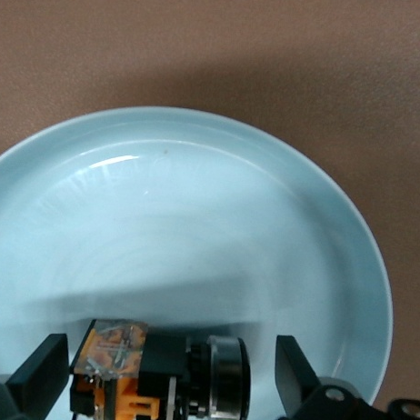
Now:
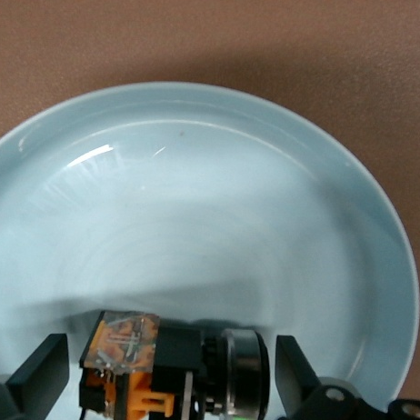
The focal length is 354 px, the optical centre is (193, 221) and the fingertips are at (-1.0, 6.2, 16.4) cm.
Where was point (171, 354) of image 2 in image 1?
[157, 360]
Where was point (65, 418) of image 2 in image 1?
out of view
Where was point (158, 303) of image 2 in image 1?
[148, 308]
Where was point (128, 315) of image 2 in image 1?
[118, 323]
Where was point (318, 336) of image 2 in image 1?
[301, 338]
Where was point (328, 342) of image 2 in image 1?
[311, 343]
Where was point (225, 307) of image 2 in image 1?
[210, 312]
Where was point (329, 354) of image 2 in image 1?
[313, 354]
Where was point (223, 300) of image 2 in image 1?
[208, 305]
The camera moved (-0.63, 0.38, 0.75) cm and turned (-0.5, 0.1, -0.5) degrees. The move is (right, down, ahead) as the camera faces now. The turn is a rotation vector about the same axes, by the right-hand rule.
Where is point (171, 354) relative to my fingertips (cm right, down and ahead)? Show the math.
Same point in image 1: (157, 360)
Lens distortion: small
Without the rotation = (157, 360) rotated by (0.5, -0.1, 0.5) degrees = (155, 356)
Disparity in x = 155 − 171 = -16 px
Pixels from centre = 155 − 193 = -38 px
Depth = (focal length × move right − pixels from centre × move ahead) / disparity = (354 × (-0.63) − (-38) × 0.75) / (-16) = (-223.02 − (-28.5)) / (-16) = -194.52 / (-16) = 12.2 cm
Right of the camera = (x − centre x) × depth / focal length = (171 − 193) × 12.2 / 354 = -0.8 cm
Down from the camera = (y − centre y) × depth / focal length = (354 − 221) × 12.2 / 354 = 4.6 cm
Offset = (right, down, depth) − fingertips = (-0.8, 4.6, 12.2) − (-1.0, 6.2, 16.4) = (0.2, -1.6, -4.2) cm
Between the fingers? no
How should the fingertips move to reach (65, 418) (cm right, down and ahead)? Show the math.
Same point in image 1: out of view, so can't triangulate
Depth by eye ≈ 15.8 cm
Right of the camera = (x − centre x) × depth / focal length = (65 − 193) × 15.8 / 354 = -5.7 cm
Down from the camera = (y − centre y) × depth / focal length = (418 − 221) × 15.8 / 354 = 8.8 cm
Offset = (right, down, depth) − fingertips = (-5.7, 8.8, 15.8) − (-1.0, 6.2, 16.4) = (-4.7, 2.6, -0.6) cm
Between the fingers? no
